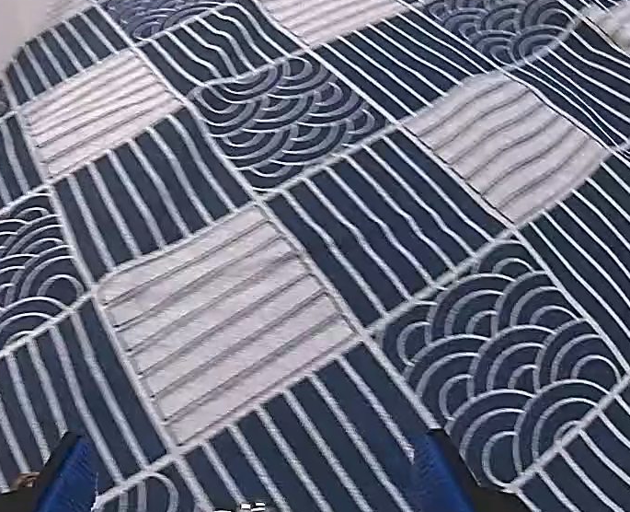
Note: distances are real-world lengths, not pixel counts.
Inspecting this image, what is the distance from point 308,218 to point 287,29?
0.438 feet

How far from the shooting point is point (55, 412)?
7.19 inches

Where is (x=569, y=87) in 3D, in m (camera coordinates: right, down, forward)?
(0.133, -0.087, 0.264)

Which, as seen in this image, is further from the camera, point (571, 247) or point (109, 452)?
point (571, 247)

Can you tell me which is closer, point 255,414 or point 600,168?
point 255,414

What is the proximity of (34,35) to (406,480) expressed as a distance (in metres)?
0.339

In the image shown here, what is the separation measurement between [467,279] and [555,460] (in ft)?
0.242

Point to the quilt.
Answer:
[437,138]

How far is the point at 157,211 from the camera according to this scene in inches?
9.03

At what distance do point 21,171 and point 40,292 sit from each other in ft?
0.246

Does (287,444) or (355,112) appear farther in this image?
(355,112)

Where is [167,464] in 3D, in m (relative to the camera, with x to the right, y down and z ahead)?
(-0.048, 0.069, 0.174)

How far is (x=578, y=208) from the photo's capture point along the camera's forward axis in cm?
22.4

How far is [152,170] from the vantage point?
242mm

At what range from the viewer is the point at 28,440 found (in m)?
0.177

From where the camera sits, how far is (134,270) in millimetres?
214

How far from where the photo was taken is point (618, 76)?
0.263m

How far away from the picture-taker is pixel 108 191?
0.237 meters
